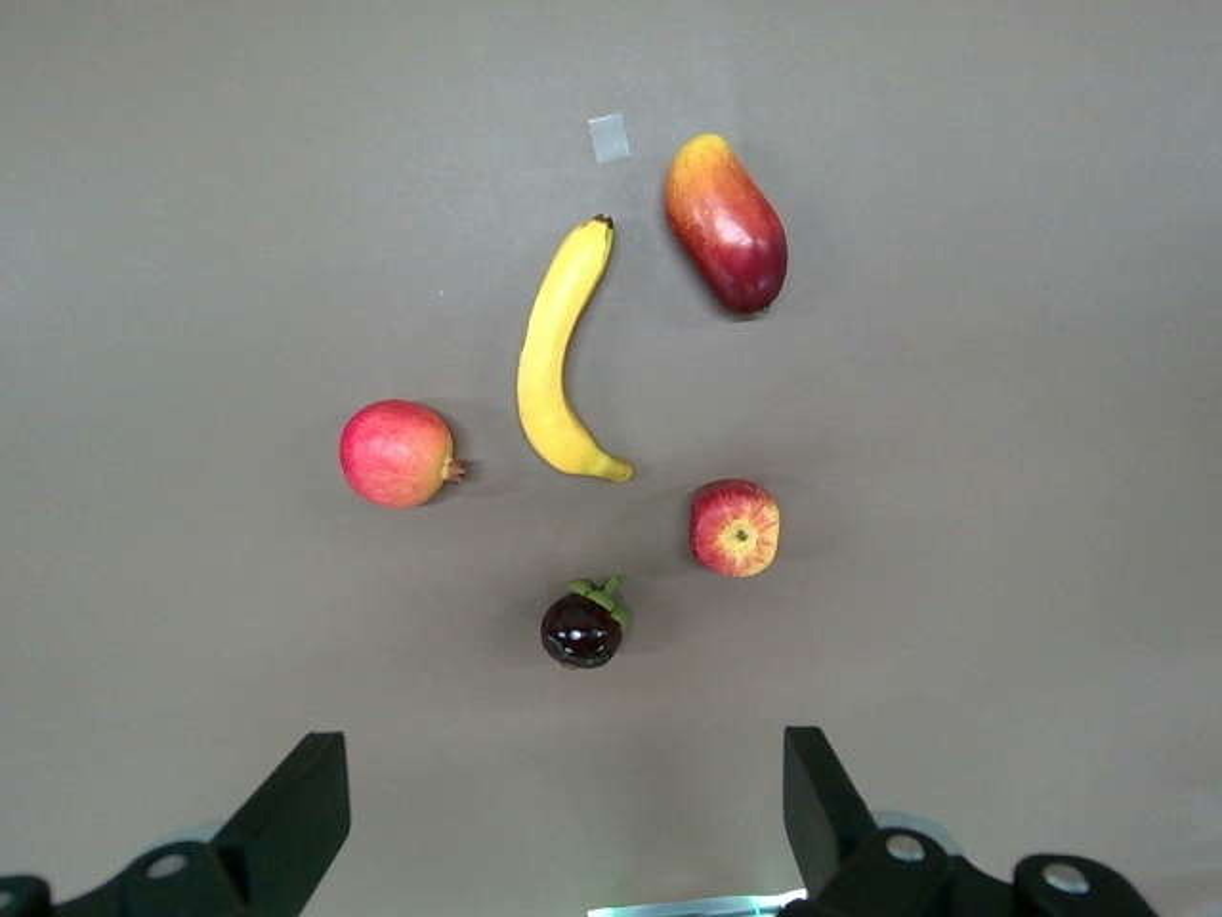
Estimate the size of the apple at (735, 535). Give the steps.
Real size ≈ 6.9 cm
Edge pixels: (735, 478), (735, 575)
Apparent size = 575 - 478 = 97 px
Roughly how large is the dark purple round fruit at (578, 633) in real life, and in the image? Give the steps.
Real size ≈ 5.8 cm
Edge pixels: (551, 606), (606, 661)
Apparent size = sqrt((606 - 551)^2 + (661 - 606)^2) = 78 px
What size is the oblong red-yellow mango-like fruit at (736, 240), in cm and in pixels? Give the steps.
Real size ≈ 11.4 cm
Edge pixels: (678, 152), (774, 297)
Apparent size = sqrt((774 - 678)^2 + (297 - 152)^2) = 174 px
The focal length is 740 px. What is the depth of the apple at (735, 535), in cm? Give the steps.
Depth = focal length * real size / apparent size = 740 * 6.9 / 97 = 52.6 cm
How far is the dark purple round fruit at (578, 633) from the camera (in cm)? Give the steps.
Depth = focal length * real size / apparent size = 740 * 5.8 / 78 = 55.0 cm
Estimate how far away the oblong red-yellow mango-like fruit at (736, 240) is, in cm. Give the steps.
Depth = focal length * real size / apparent size = 740 * 11.4 / 174 = 48.5 cm
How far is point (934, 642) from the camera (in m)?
0.601
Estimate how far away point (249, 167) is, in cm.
51.7
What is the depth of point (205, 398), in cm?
55.4
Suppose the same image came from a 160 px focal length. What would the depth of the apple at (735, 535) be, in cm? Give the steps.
Depth = focal length * real size / apparent size = 160 * 6.9 / 97 = 11.4 cm
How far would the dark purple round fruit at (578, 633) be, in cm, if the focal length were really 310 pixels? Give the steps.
Depth = focal length * real size / apparent size = 310 * 5.8 / 78 = 23.1 cm
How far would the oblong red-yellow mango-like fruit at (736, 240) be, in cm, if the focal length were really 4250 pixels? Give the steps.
Depth = focal length * real size / apparent size = 4250 * 11.4 / 174 = 278.4 cm
